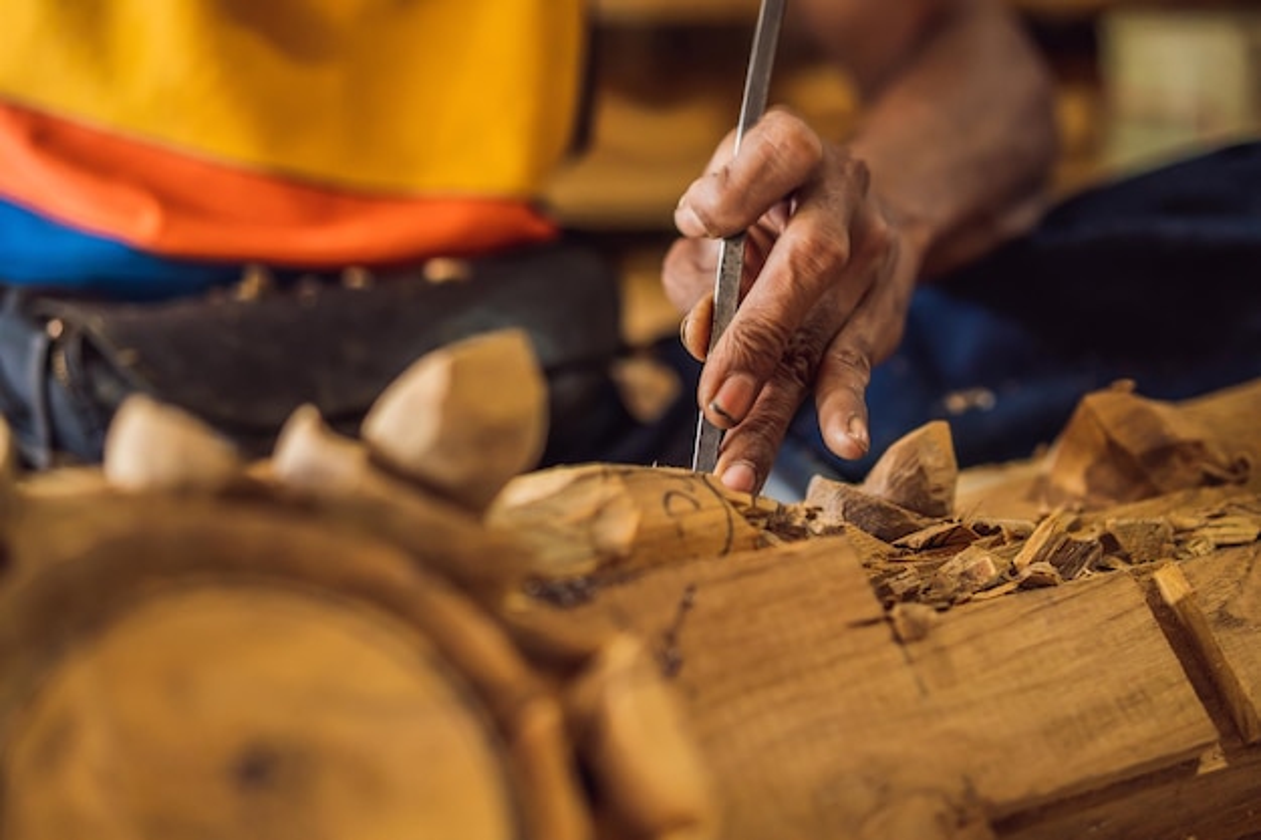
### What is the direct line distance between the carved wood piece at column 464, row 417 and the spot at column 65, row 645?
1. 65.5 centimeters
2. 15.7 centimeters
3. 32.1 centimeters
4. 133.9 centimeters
2

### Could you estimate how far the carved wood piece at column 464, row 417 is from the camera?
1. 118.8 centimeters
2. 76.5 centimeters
2

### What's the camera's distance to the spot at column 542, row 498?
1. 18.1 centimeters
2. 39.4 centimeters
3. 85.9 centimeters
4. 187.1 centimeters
3

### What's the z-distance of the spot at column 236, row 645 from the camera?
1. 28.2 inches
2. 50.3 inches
1

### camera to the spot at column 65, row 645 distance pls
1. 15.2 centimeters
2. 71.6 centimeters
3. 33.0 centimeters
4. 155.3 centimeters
2

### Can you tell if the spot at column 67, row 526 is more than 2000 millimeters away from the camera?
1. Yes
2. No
2

